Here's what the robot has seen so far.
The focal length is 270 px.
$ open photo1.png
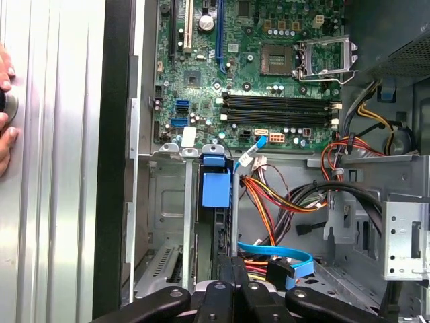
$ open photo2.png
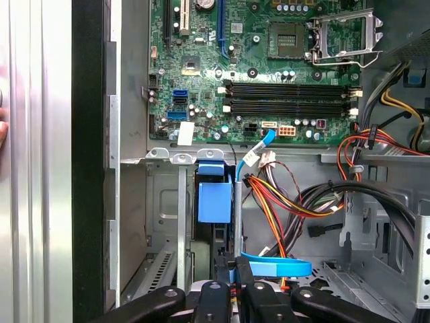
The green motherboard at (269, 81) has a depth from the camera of 31 centimeters.
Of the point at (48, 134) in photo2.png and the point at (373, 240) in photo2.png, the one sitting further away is the point at (48, 134) in photo2.png.
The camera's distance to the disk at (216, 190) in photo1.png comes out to 20 centimeters.
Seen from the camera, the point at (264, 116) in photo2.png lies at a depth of 31 centimeters.
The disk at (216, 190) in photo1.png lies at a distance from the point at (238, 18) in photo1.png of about 26 centimeters.
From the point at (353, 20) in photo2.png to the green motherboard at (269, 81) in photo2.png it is 12 centimeters.
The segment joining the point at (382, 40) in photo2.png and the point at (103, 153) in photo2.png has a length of 30 centimeters.
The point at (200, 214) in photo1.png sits 21 centimeters from the camera.
